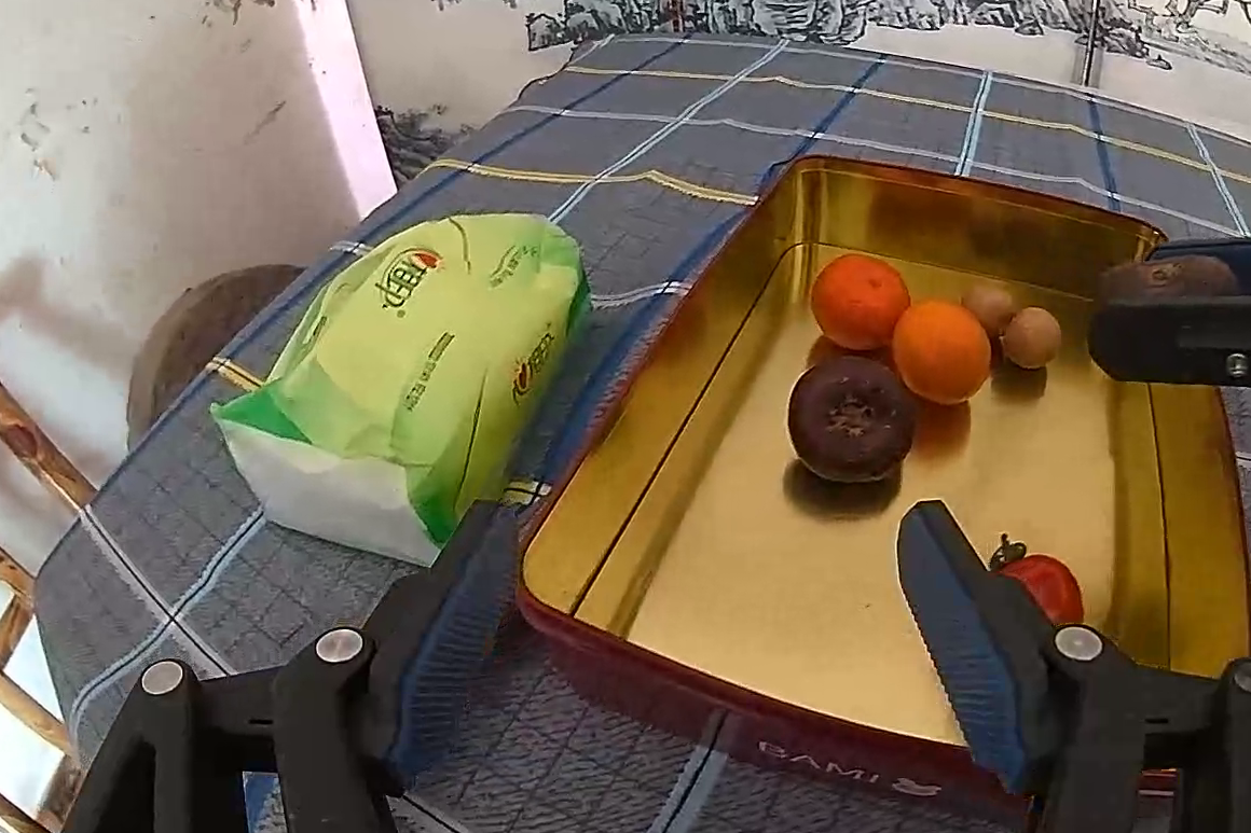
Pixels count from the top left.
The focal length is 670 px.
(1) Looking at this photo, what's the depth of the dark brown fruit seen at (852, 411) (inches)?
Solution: Somewhere near 8 inches.
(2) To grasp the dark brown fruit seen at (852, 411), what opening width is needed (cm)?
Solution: That'd be about 4 centimetres.
